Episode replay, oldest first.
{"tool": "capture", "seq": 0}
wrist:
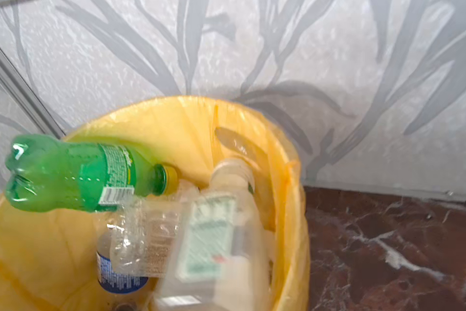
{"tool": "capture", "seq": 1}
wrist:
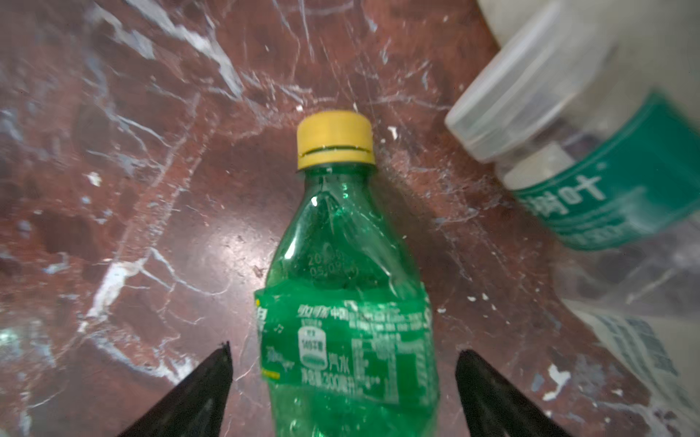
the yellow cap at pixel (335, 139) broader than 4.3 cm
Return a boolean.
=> false
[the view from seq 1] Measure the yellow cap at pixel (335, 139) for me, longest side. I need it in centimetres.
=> The overall length of the yellow cap at pixel (335, 139) works out to 3 cm.
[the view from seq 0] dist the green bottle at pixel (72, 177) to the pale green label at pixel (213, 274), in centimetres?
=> Measured in 3D, the distance from the green bottle at pixel (72, 177) to the pale green label at pixel (213, 274) is 15 cm.
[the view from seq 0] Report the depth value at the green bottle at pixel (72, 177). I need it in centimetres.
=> The distance from the camera to the green bottle at pixel (72, 177) is 28 cm.
